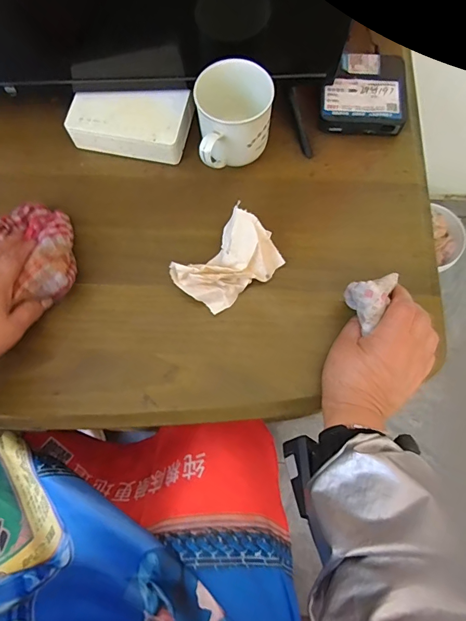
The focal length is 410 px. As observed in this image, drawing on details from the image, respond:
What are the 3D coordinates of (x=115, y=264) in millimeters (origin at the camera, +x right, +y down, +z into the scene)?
(-130, -51, 453)

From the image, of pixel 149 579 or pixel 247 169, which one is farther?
pixel 247 169

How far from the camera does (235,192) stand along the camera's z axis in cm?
47.3

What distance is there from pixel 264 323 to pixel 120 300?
156mm

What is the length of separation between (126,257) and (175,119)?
165 mm

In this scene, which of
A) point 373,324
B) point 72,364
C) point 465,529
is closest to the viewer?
point 373,324

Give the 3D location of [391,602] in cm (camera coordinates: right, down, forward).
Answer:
(9.1, 16.6, 23.4)

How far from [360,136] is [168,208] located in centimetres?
24.7

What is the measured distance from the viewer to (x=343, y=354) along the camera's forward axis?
384 mm

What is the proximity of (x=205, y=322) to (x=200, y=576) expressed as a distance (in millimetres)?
242

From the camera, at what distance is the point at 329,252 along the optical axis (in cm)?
45.0

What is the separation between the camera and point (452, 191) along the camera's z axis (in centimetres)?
99.0

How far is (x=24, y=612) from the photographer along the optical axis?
358 mm

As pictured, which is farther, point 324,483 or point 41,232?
point 41,232

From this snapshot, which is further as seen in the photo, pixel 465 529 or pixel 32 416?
pixel 465 529

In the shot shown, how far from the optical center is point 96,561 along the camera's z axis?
0.420 m

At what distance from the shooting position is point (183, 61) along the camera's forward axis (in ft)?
1.552

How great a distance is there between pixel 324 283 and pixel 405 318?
0.095m

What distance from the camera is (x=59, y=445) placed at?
0.546 meters

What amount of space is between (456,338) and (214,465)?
2.676ft

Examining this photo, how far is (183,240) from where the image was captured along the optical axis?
46.2 cm

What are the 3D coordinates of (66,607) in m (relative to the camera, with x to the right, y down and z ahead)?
(-0.148, 0.263, 0.363)

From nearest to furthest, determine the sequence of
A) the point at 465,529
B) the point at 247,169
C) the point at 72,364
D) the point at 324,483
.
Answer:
the point at 324,483, the point at 72,364, the point at 247,169, the point at 465,529
